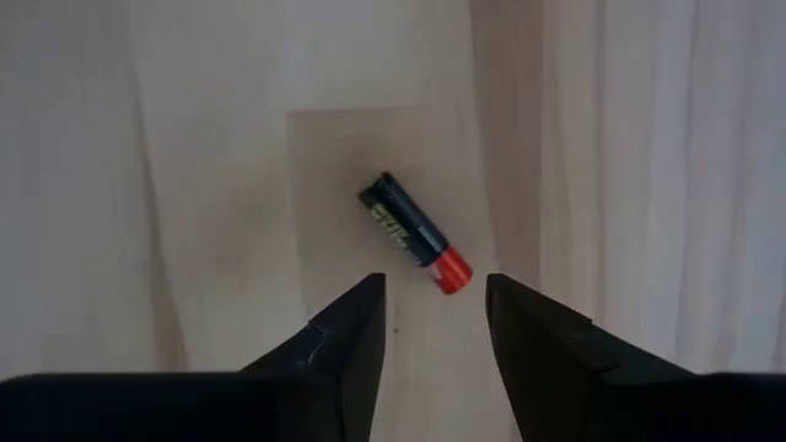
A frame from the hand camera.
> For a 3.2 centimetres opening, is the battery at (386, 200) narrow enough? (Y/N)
Y
